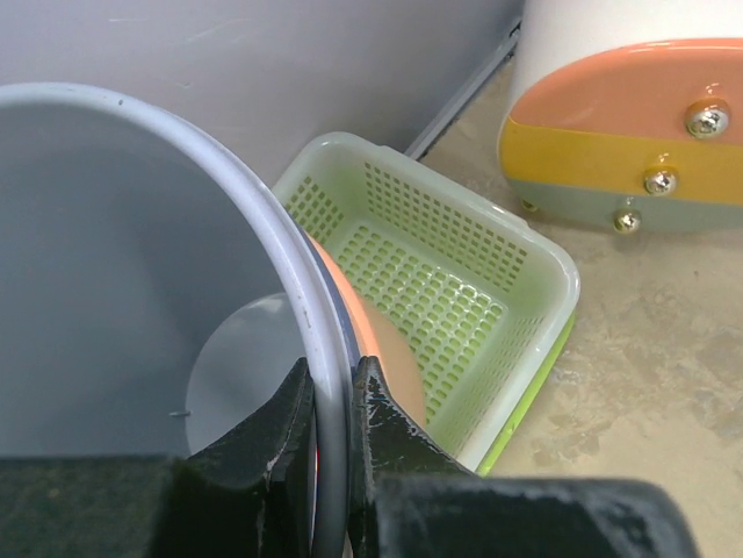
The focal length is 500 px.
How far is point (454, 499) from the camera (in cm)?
3.3
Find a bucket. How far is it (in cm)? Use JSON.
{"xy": [79, 233], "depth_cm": 19.7}
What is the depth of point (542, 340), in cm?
36.7
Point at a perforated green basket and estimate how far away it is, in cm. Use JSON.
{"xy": [471, 281], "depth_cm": 48.9}
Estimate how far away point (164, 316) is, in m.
0.238
